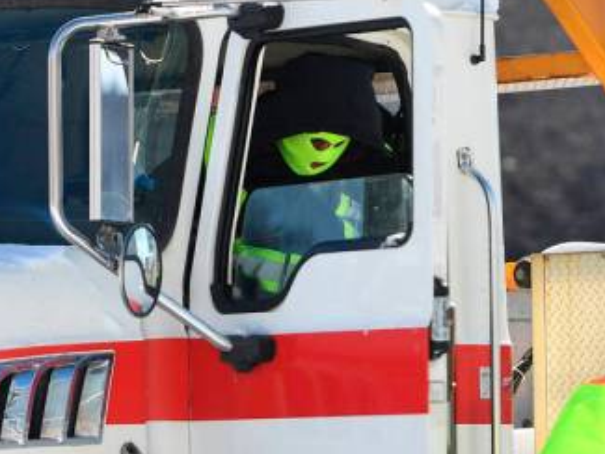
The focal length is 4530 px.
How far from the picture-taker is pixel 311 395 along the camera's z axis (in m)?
11.1

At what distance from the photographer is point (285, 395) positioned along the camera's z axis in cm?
1114

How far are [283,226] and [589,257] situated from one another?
1.84m

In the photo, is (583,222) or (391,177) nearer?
(391,177)

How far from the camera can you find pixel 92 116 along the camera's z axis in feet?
33.6

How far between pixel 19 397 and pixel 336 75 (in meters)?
1.63

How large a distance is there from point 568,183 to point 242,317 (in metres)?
52.0

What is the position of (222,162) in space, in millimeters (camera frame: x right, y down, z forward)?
(-201, -161, 11336)

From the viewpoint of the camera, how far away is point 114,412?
11.0m

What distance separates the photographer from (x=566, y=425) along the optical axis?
10.2 meters

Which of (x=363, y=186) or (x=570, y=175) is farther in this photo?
(x=570, y=175)

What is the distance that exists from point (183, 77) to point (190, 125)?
0.12 meters

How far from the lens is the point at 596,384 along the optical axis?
1026cm

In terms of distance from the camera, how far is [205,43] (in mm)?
11392

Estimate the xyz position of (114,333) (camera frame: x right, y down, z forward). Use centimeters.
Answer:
(-46, 26, 1100)

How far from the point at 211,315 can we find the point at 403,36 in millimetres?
860

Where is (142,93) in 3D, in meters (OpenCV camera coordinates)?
(-0.40, -0.33, 11.38)

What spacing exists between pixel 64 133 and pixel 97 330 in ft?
1.78

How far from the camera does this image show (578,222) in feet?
208

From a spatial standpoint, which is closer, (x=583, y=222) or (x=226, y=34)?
(x=226, y=34)

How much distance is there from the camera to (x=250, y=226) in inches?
452
